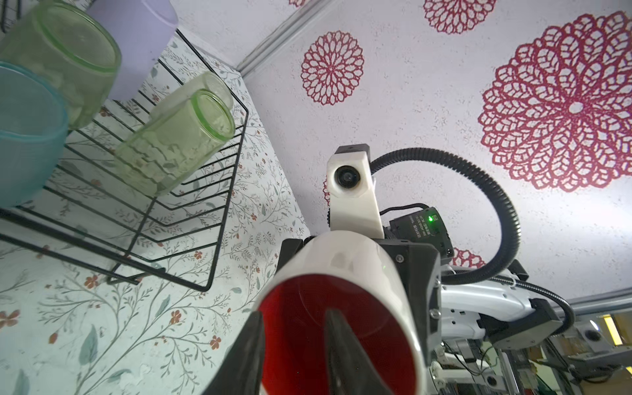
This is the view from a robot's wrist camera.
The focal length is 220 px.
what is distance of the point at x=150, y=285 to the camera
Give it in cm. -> About 28.4 centimetres.
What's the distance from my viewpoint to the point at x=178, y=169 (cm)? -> About 27.4 centimetres.
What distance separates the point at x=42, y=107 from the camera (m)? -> Looks like 0.155 metres.
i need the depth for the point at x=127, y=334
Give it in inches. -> Around 9.6 inches.
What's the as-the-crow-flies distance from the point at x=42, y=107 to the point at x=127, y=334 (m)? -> 0.222 metres or so.
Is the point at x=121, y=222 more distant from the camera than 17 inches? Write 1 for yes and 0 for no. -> 0
